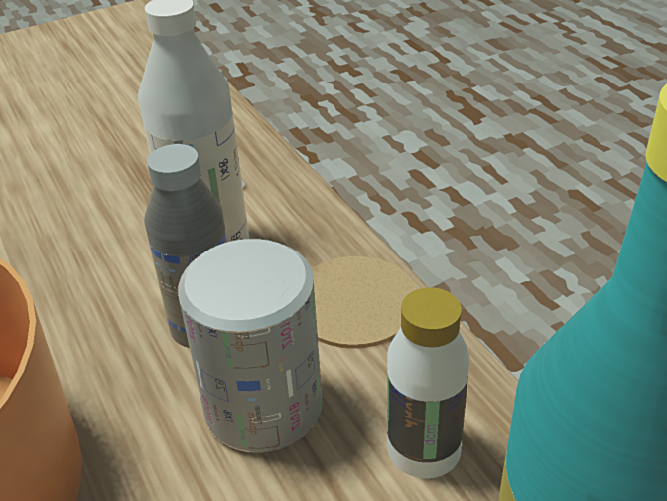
Which one is closer to the lens, the spot at (x=536, y=238) or the bottle seen at (x=427, y=385), in this image?
A) the spot at (x=536, y=238) B) the bottle seen at (x=427, y=385)
B)
How far are the spot at (x=619, y=30) and the bottle seen at (x=427, y=385) from each other?
A) 137.5 cm B) 326.4 cm C) 211.9 cm D) 89.3 cm
C)
Distance of the can seen at (x=253, y=343) relative to the spot at (x=138, y=231)?
A) 26.8 cm B) 14.4 cm
A)
What's the depth of the spot at (x=499, y=86) in this frame?
A) 413.5 cm B) 208.4 cm
B)
